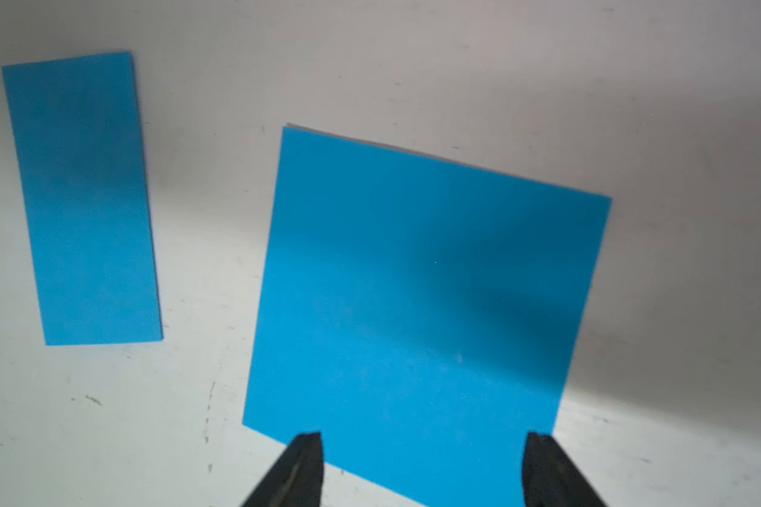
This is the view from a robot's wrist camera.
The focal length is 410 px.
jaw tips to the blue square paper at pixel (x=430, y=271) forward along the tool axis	2.4 in.
